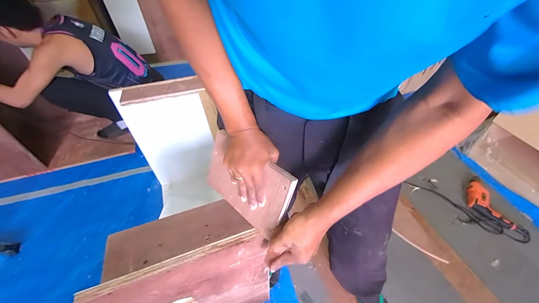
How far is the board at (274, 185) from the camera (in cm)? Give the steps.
Edge pixels: (210, 163), (285, 211)
Real span ≈ 19.3 cm
Span in the image = √((285 − 210)² + (211 − 163)²) = 89 px
Focal length ≈ 230 px
Depth = focal length × real span ÷ span in the image = 230 × 19.3 ÷ 89 = 49.9 cm
